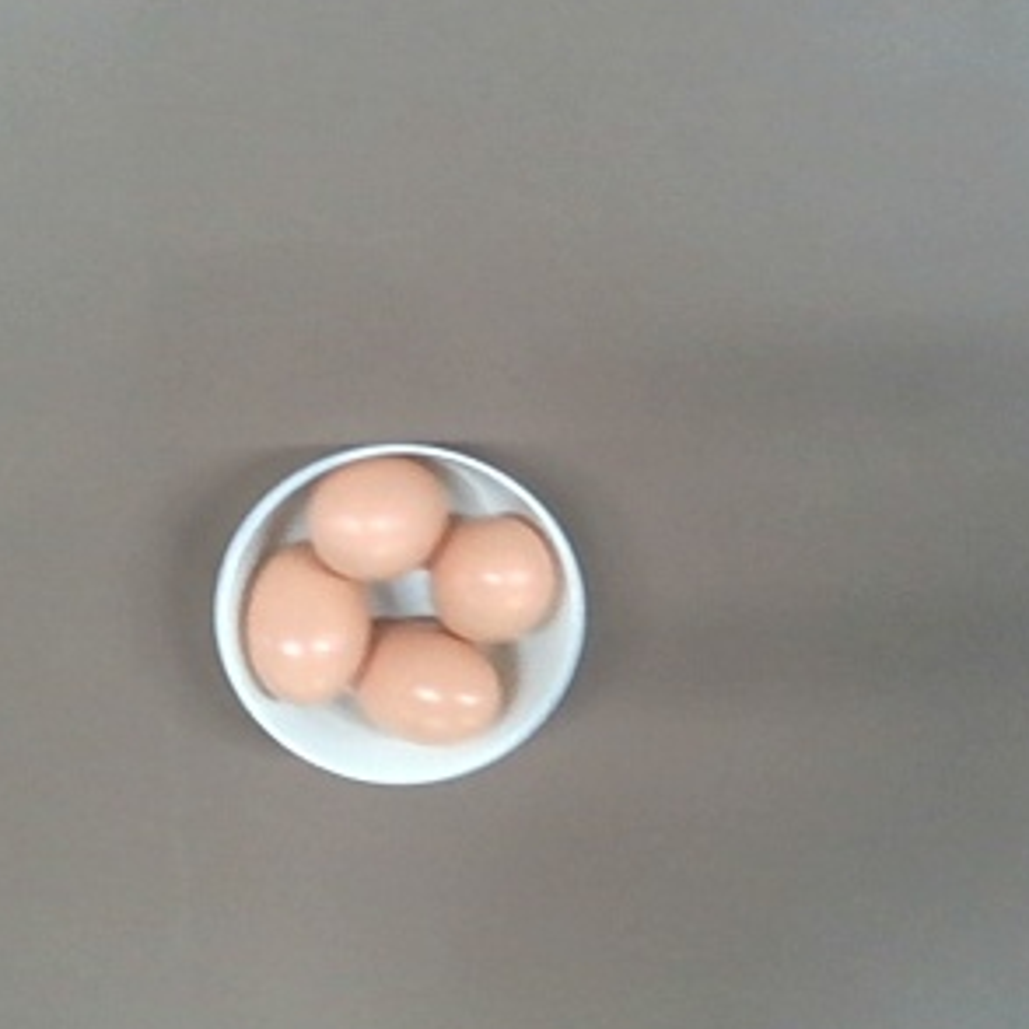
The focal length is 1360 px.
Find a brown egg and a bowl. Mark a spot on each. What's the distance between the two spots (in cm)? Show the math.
Brown egg: pixel (309, 624), depth ≈ 44.6 cm
Bowl: pixel (323, 733), depth ≈ 47.2 cm
Gap in the image plane ≈ 3.8 cm
Depth gap = 47.2 - 44.6 = 2.6 cm
Straight-line distance = √(gap in the image plane² + depth gap²) = √(3.8² + 2.6²) = 4.6 cm
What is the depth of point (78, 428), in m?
0.466
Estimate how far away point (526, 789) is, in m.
0.527
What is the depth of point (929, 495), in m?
0.487
